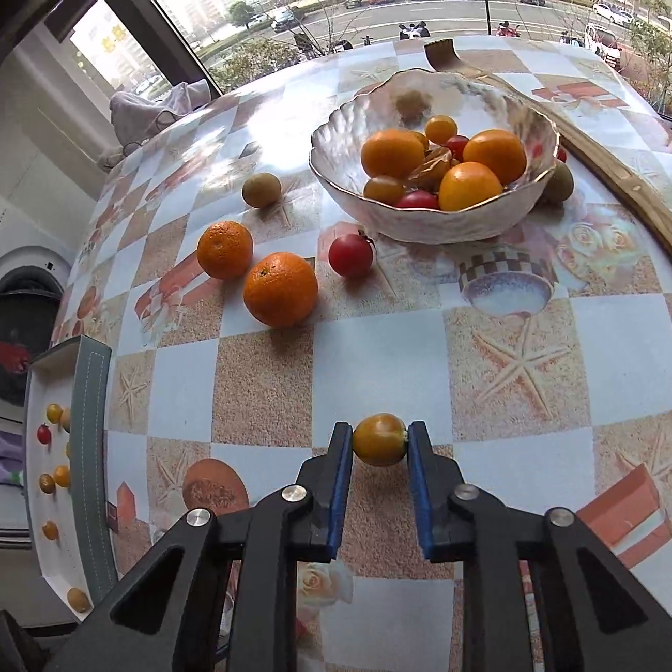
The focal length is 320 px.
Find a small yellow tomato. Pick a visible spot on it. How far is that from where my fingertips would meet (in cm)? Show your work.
Where the fingertips would meet: pixel (380, 440), depth ≈ 12.9 cm
Small yellow tomato: pixel (381, 440), depth ≈ 11.2 cm
Ahead = object depth - fingertip depth = 11.2 - 12.9 = -1.7 cm
Right of the fingertips ≈ 0.0 cm
Down from the fingertips ≈ -0.5 cm
Distance = sqrt(ahead^2 + right^2 + down^2) = sqrt((-1.7)^2 + 0.0^2 + (-0.5)^2) = 1.8 cm
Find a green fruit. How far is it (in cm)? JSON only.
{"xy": [262, 189], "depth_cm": 18.4}
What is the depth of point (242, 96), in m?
0.275
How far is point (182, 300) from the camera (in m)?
0.196
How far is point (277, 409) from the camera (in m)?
0.154
